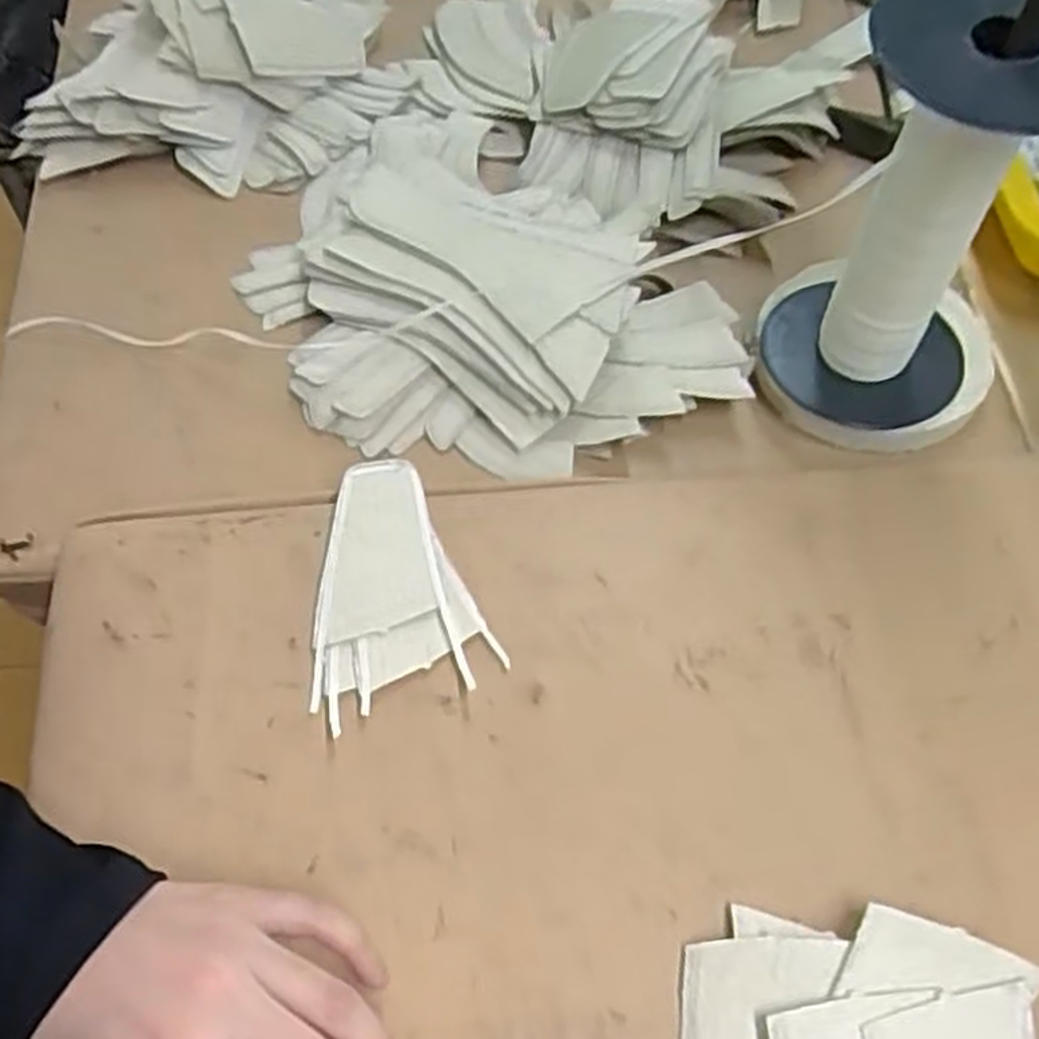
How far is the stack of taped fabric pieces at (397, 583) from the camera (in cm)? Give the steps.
Edge pixels: (364, 462), (364, 718)
Actual size: about 11.1 cm
Size in the image = 718 - 462 = 256 px
Focal length: about 980 px
Depth = focal length * actual size / size in the image = 980 * 11.1 / 256 = 42.5 cm
